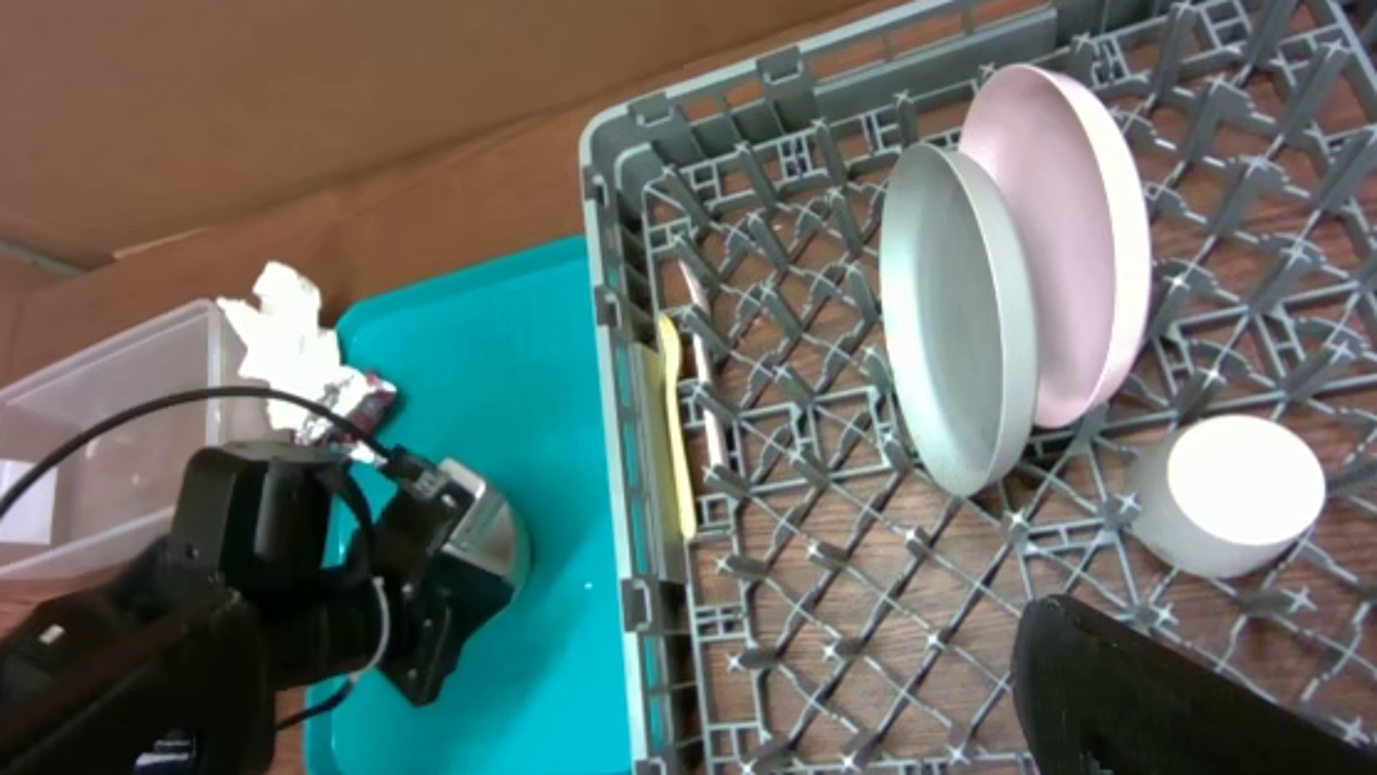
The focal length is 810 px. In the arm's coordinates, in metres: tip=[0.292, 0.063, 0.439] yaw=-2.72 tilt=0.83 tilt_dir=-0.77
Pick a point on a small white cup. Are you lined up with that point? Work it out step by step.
Small white cup: pixel (1229, 481)
Going straight down, the gripper lands at: (915, 621)
Error right in the picture ≈ 0.147 m
Error up in the picture ≈ 0.059 m
Picture right, in the arm's axes = (cos(yaw), sin(yaw)) = (cos(-2.72), sin(-2.72)) = (-0.912, -0.409)
Picture up, in the arm's axes = (-sin(yaw), cos(yaw)) = (0.409, -0.912)
Move = error right × picture right + error up × picture up = 0.147 × (-0.912, -0.409) + 0.059 × (0.409, -0.912) = (-0.110, -0.114) m
New position = tip + move = (0.292, 0.063) + (-0.110, -0.114) = (0.182, -0.051) m
Distance to move = √((-0.110)² + (-0.114)²) = 0.158 m
Lined up (within 0.02 m)? 0.158 ≥ 0.02, so no
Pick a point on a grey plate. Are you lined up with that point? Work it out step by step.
Grey plate: pixel (954, 278)
Going straight down, the gripper lands at: (915, 621)
Error right in the picture ≈ 0.044 m
Error up in the picture ≈ 0.177 m
Picture right, in the arm's axes = (cos(yaw), sin(yaw)) = (cos(-2.72), sin(-2.72)) = (-0.912, -0.409)
Picture up, in the arm's axes = (-sin(yaw), cos(yaw)) = (0.409, -0.912)
Move = error right × picture right + error up × picture up = 0.044 × (-0.912, -0.409) + 0.177 × (0.409, -0.912) = (0.032, -0.179) m
New position = tip + move = (0.292, 0.063) + (0.032, -0.179) = (0.324, -0.116) m
Distance to move = √(0.032² + (-0.179)²) = 0.182 m
Lined up (within 0.02 m)? 0.182 ≥ 0.02, so no
